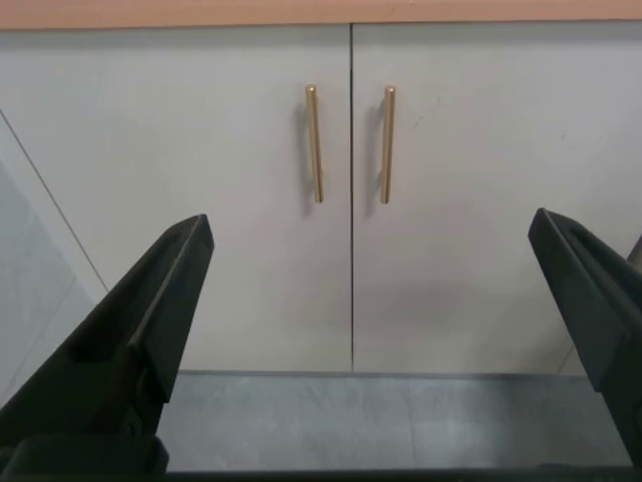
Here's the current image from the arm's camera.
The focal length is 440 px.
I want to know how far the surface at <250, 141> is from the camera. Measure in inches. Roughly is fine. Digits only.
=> 18
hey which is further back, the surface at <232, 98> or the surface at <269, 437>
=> surface at <269, 437>
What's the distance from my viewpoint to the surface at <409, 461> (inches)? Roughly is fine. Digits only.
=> 31
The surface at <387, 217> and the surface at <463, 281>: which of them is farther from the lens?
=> surface at <463, 281>
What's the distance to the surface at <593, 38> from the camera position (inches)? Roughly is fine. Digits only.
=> 15
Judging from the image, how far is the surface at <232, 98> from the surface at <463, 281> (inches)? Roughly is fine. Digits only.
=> 15
